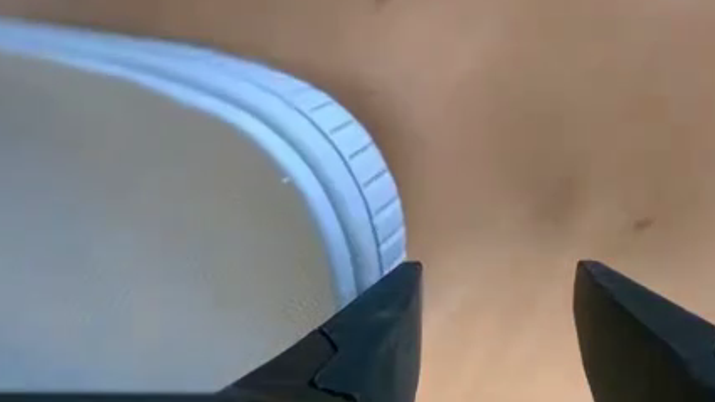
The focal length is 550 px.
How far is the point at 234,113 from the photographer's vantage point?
0.12m

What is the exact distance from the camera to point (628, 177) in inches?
4.01

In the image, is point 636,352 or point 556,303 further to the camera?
point 556,303

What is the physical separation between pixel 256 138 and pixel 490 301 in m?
0.06

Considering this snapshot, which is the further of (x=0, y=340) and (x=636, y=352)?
(x=0, y=340)

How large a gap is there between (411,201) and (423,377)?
46 millimetres

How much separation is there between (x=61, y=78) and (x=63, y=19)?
0.01 metres

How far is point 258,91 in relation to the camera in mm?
119

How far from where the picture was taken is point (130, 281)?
151mm

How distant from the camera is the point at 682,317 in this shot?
7.3cm

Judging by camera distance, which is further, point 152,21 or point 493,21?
point 152,21

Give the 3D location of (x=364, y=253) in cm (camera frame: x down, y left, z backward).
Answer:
(1.1, -0.2, -11.7)

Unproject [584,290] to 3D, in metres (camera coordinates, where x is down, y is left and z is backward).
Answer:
(0.016, -0.041, -0.093)

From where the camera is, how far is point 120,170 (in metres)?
0.14

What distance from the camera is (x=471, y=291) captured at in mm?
122

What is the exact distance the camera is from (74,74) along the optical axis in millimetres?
134

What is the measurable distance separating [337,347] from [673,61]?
78 mm
